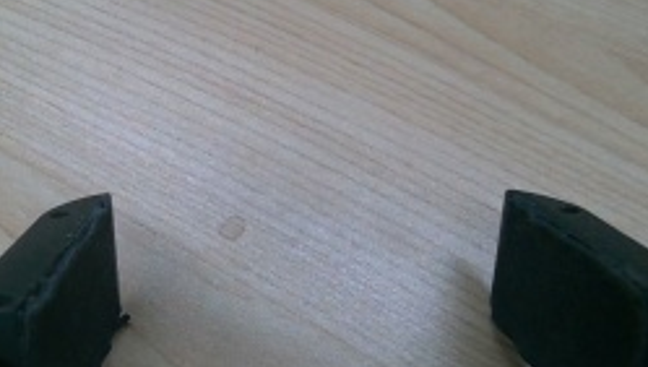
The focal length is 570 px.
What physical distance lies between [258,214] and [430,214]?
35 millimetres

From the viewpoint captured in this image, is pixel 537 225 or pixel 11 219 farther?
pixel 11 219

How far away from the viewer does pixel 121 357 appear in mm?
95

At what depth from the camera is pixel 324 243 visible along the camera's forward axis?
112 millimetres

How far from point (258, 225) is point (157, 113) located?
0.036 metres

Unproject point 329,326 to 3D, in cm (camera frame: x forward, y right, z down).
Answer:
(10.3, 0.1, 2.6)

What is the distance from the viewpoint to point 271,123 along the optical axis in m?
0.125

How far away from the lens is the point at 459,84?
0.137 m

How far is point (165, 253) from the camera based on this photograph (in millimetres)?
106

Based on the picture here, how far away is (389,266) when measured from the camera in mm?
111

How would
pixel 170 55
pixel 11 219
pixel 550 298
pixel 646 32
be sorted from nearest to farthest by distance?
pixel 550 298
pixel 11 219
pixel 170 55
pixel 646 32

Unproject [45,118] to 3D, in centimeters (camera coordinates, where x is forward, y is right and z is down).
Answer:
(11.9, -6.2, -1.4)

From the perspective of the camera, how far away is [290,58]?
13.6 centimetres

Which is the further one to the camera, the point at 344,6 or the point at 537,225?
the point at 344,6

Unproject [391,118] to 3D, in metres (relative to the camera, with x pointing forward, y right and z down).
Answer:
(0.130, 0.015, -0.015)

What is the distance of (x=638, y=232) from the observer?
12.1 centimetres

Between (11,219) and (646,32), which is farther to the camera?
(646,32)

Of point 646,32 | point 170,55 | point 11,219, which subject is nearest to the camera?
point 11,219

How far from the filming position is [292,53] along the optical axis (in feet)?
0.448

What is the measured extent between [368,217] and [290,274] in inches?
0.80

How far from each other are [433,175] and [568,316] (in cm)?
4.9

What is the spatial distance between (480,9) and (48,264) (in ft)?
0.410

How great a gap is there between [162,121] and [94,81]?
20 mm
